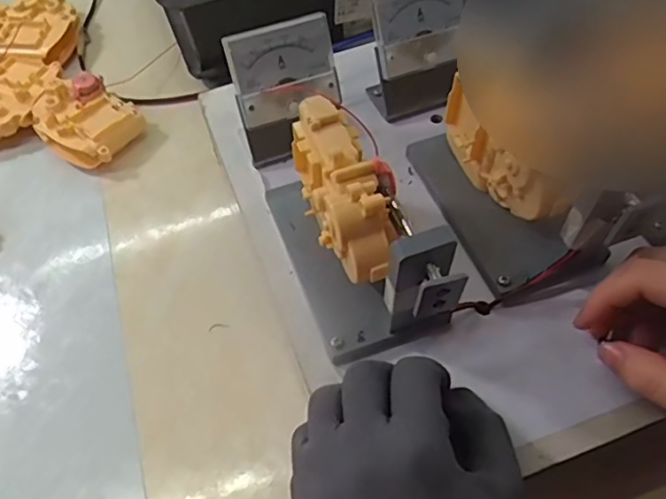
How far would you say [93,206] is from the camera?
1.489 ft

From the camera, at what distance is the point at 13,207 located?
0.456 m

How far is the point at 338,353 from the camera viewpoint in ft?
0.968

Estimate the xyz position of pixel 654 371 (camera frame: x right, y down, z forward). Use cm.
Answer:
(14.4, 5.5, 26.2)

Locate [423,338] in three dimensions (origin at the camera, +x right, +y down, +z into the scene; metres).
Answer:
(0.048, 0.048, 0.308)

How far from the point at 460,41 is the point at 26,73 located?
0.374 m

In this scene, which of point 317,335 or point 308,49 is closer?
point 317,335

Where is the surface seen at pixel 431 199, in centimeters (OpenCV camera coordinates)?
(6.0, -3.1, 35.1)

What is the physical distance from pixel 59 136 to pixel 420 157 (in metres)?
0.287

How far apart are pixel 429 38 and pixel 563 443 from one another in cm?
25.1

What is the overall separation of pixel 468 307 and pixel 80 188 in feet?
1.077

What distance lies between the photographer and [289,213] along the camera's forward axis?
13.55 inches

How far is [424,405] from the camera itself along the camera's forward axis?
0.244 m

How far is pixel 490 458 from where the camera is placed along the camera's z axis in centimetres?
24.5

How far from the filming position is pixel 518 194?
11.63 inches

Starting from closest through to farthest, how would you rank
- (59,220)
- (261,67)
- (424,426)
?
(424,426), (261,67), (59,220)

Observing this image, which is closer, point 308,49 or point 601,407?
point 601,407

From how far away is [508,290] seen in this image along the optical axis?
0.311m

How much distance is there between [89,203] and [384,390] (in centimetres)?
31.8

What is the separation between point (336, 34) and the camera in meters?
0.543

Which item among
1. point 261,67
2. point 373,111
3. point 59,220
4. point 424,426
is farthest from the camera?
point 59,220

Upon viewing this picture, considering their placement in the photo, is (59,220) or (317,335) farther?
(59,220)

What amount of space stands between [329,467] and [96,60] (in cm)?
48.6
